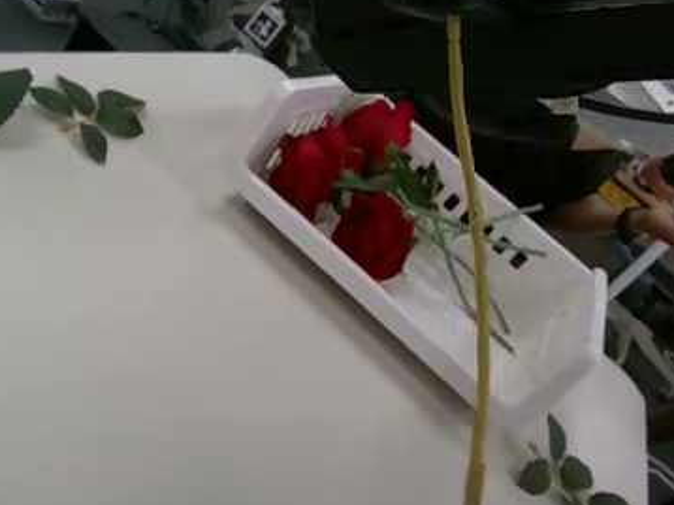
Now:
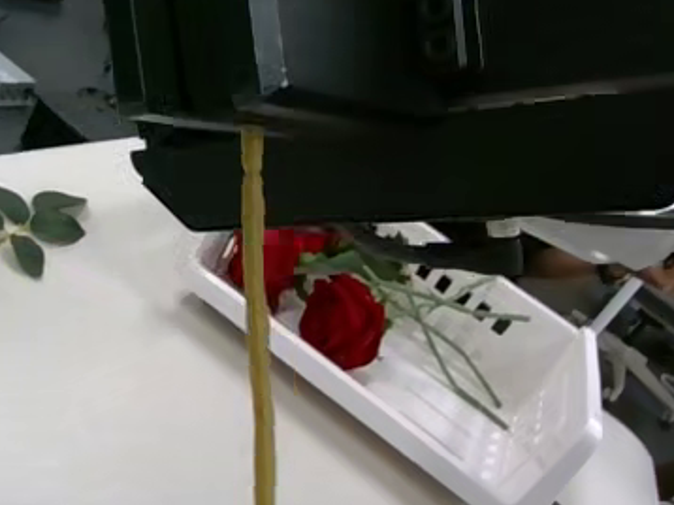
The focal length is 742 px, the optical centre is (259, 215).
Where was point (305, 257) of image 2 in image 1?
[346, 173]
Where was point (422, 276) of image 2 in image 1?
[449, 207]
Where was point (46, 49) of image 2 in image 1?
out of view
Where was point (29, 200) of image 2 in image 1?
[95, 95]
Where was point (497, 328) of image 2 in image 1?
[515, 262]
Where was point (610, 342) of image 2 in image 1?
[620, 313]
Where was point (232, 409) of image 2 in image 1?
[268, 298]
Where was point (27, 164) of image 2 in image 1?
[92, 64]
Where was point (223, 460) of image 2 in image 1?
[258, 338]
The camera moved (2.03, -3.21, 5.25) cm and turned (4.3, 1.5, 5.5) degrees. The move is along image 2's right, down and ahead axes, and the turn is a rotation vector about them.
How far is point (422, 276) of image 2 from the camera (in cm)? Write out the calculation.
Same point in image 1: (449, 207)
Lens distortion: small
With the camera's turn undone = (449, 207) rotated by (-4.3, -1.5, -5.5) degrees = (430, 245)
Shift in y = 245 − 276 = -31 px
Pixels from centre = 245 − 215 = 30 px
Depth = (focal length × move down − pixels from centre × move ahead) ÷ shift = (742 × (-3.21) − 30 × 5.25) ÷ (-31) = (-2381.82 − 157.5) ÷ (-31) = -2539.32 ÷ (-31) = 81.9 cm
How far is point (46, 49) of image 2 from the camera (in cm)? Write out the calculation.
Same point in image 1: out of view, so can't triangulate
Depth by eye ≈ 330.6 cm
